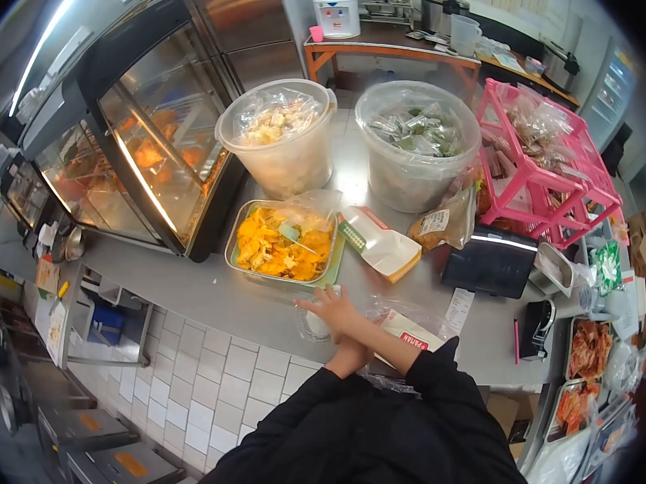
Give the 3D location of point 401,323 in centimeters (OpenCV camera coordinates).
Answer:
(17.3, 17.6, 50.0)

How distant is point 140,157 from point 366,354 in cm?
65.8

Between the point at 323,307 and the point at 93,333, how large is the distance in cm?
157.3

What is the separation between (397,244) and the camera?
614 millimetres

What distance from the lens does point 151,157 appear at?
0.45m

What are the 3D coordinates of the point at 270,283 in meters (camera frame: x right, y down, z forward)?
(-0.137, 0.109, 0.636)

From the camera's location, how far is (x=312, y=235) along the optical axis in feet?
2.08

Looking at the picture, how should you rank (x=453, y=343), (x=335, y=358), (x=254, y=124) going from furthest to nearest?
(x=254, y=124)
(x=335, y=358)
(x=453, y=343)

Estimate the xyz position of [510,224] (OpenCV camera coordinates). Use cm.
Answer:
(51.4, -5.3, 53.7)

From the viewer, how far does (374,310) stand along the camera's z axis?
1.595 feet

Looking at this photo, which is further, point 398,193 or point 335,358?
point 398,193

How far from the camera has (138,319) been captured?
4.107 ft

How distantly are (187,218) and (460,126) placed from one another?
2.387 ft

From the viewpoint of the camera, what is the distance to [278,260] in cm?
61.3

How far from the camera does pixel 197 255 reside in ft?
1.99

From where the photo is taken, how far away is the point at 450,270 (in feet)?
1.71

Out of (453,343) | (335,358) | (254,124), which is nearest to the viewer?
(453,343)

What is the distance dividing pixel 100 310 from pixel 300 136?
1.68 meters

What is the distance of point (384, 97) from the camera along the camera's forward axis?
531 mm

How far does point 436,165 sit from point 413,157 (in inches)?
1.91

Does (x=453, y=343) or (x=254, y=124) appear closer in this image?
(x=453, y=343)

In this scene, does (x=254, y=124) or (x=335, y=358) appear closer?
(x=335, y=358)

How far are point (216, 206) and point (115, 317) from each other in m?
1.32
